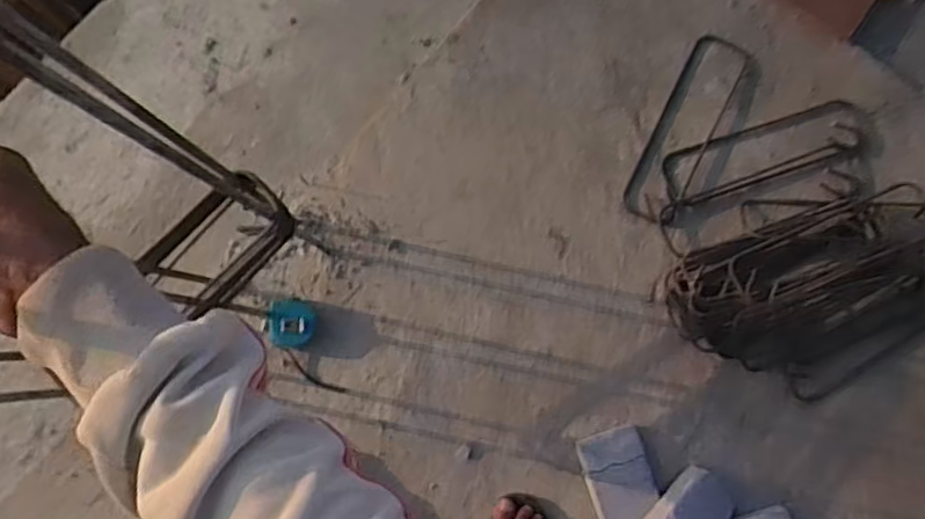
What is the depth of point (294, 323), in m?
1.21
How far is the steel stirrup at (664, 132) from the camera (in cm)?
129.5
